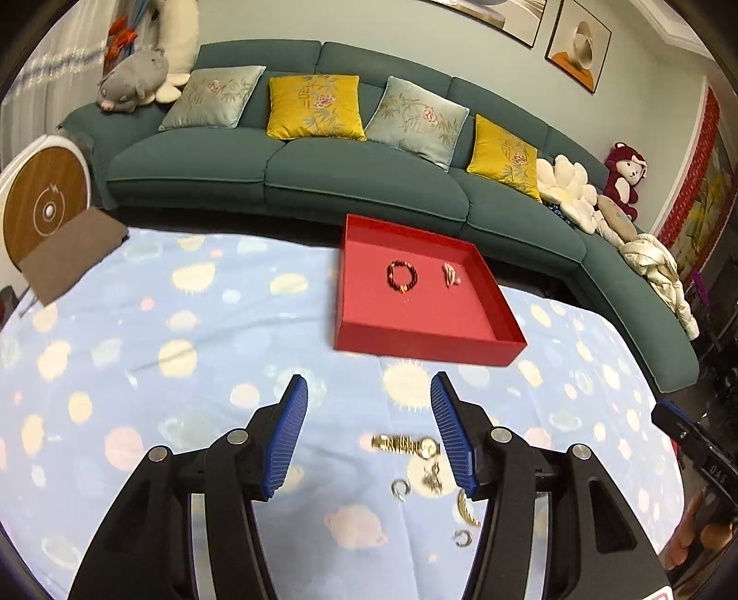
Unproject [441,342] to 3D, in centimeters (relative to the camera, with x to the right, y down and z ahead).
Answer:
(7.8, 3.5, 30.9)

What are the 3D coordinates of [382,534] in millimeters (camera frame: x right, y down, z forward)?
(10, 187, 185)

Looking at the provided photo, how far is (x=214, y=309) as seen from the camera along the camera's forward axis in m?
0.307

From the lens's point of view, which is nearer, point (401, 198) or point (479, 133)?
point (401, 198)

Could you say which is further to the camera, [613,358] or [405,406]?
[613,358]

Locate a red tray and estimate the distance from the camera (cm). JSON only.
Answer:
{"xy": [415, 339], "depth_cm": 30.4}

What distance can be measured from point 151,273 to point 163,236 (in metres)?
0.096

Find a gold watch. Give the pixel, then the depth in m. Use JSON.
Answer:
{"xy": [406, 444], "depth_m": 0.253}

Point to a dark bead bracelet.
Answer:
(401, 276)

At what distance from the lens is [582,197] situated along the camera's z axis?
52.08 inches

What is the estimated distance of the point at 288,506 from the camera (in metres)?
0.185

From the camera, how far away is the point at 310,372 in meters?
0.286

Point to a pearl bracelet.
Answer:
(450,275)

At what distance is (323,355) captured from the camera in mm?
305

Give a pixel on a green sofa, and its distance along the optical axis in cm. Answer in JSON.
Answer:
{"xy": [323, 176], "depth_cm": 81.9}

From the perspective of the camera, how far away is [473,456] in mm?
72

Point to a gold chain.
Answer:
[464, 508]

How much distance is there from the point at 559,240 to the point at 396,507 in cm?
123.2

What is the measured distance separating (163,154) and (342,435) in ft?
3.496

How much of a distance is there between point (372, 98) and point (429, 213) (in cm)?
73.5

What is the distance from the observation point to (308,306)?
35.0 cm

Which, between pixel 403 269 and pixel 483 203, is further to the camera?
pixel 483 203

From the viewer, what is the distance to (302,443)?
23.1 centimetres
